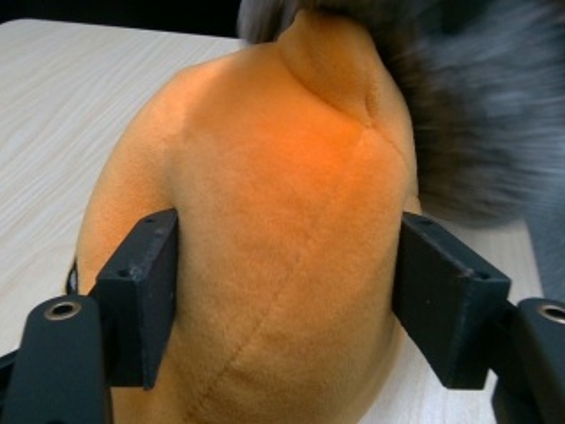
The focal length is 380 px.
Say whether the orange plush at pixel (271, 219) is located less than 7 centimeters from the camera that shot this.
No.
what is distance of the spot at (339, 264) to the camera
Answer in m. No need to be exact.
0.08
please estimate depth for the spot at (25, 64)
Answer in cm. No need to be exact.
38
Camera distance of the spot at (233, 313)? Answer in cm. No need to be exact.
8
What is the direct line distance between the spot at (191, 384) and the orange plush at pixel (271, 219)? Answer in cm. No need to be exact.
4
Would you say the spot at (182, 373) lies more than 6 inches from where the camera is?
No.
